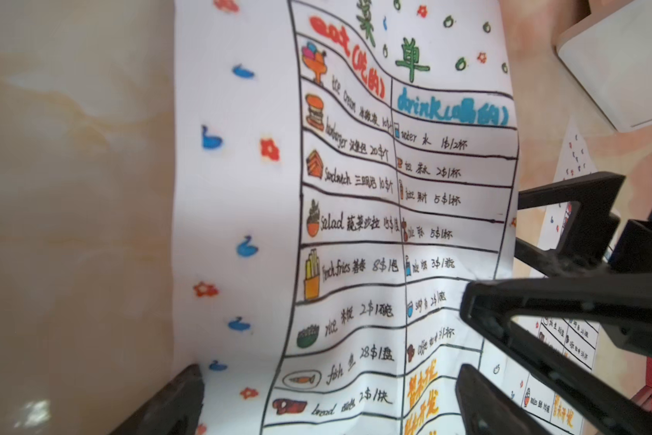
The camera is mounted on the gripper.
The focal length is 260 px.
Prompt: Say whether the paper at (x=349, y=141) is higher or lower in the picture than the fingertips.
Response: Higher

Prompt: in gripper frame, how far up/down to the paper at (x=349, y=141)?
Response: Up: 70 millimeters

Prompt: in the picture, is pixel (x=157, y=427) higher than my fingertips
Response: No

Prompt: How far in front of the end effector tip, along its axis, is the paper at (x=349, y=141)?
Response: 42 millimeters

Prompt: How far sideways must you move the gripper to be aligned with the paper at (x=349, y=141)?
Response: Right: 7 millimeters

